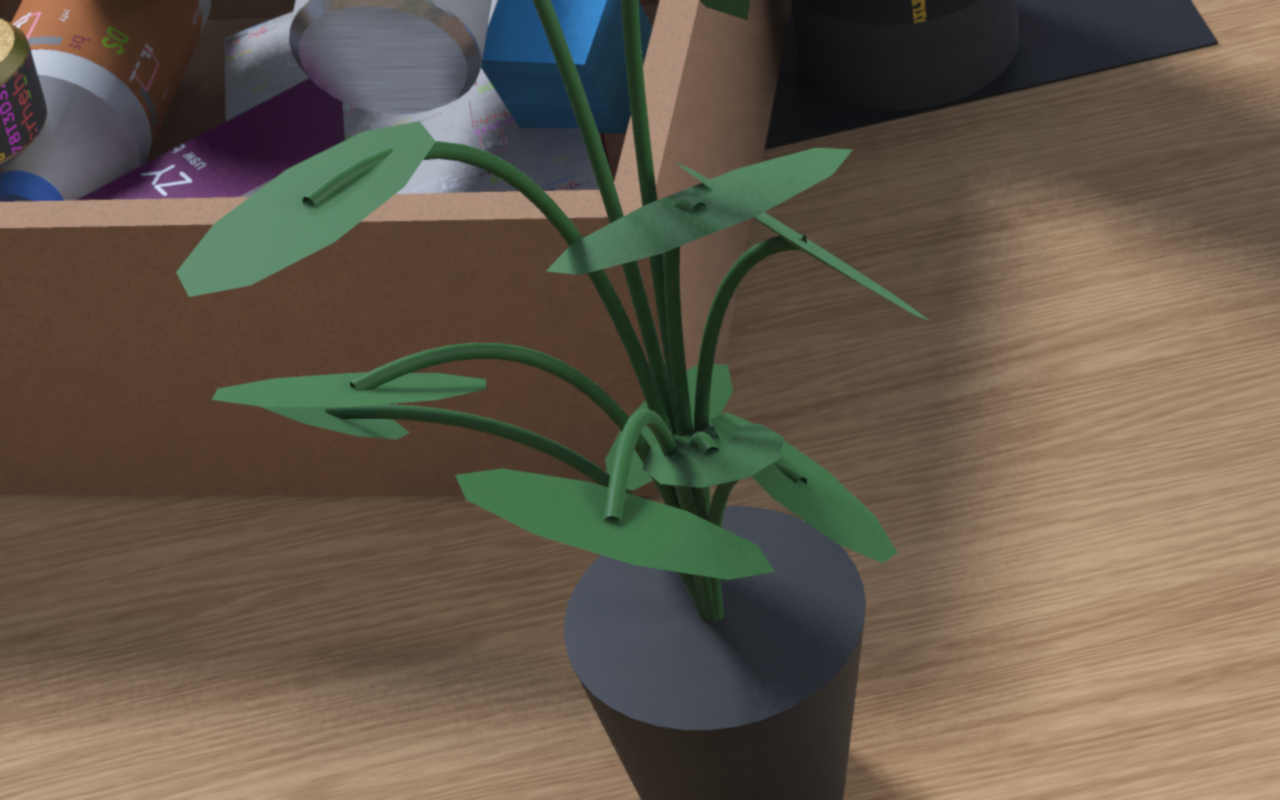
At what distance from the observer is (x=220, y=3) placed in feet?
3.73

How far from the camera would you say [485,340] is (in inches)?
33.56

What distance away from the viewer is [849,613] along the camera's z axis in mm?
735

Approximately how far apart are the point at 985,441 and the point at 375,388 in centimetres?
31.9

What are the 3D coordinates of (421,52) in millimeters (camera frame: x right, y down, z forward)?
(-74, -118, 899)

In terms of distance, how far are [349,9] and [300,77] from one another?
0.15 m

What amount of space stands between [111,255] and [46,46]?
0.582 feet

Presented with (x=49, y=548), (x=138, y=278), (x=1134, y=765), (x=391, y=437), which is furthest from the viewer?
(x=49, y=548)

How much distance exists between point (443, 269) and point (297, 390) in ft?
0.73

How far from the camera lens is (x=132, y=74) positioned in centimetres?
100.7

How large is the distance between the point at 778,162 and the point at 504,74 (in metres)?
0.33

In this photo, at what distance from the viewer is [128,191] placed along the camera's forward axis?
989 millimetres

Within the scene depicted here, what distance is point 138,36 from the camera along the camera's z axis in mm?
1019

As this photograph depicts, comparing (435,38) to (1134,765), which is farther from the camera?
(435,38)

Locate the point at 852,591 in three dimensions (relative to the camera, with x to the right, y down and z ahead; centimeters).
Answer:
(5.9, 5.3, 74.1)

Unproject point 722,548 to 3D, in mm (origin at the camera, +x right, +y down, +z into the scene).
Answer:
(18, 32, 579)

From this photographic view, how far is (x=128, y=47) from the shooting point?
101.2 cm

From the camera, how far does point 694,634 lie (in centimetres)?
73.8

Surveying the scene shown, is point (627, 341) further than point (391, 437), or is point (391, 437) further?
point (391, 437)

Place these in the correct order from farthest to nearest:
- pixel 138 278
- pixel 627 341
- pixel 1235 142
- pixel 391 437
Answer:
pixel 1235 142 > pixel 138 278 > pixel 391 437 > pixel 627 341

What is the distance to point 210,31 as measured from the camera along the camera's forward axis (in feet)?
3.73

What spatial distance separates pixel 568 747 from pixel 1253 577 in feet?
0.72

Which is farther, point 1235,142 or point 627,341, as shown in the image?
point 1235,142
